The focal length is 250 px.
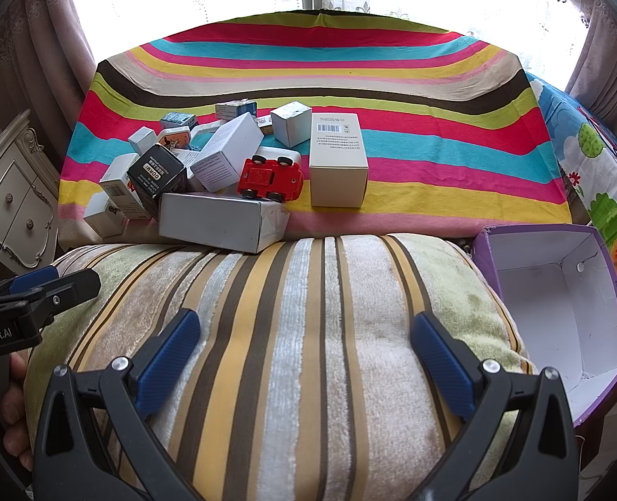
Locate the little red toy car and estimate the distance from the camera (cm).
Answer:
(270,179), 20.1 cm

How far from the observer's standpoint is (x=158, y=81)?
0.392 m

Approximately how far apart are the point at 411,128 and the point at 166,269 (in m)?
0.351

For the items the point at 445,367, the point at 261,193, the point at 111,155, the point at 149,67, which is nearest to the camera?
the point at 445,367

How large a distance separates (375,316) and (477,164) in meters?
0.301

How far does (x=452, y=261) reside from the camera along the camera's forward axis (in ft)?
0.483

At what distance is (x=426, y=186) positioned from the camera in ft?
0.825

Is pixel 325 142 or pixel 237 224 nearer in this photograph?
pixel 237 224

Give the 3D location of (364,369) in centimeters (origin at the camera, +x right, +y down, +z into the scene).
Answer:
(2.1, 4.5, 8.7)

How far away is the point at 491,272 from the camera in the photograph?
0.626 ft

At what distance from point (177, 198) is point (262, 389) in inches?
5.76

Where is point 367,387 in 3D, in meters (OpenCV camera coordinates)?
(0.021, 0.050, 0.081)

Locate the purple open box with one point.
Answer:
(557, 302)

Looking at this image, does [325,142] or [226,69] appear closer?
[325,142]

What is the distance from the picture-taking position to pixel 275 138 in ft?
1.002

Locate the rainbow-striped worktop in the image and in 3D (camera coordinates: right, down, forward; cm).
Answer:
(425, 155), at (14.9, -11.9, 27.9)

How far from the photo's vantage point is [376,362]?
0.295 ft

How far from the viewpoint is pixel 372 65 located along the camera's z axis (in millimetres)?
451

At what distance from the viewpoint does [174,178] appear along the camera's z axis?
0.172 metres

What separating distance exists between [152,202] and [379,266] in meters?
0.174
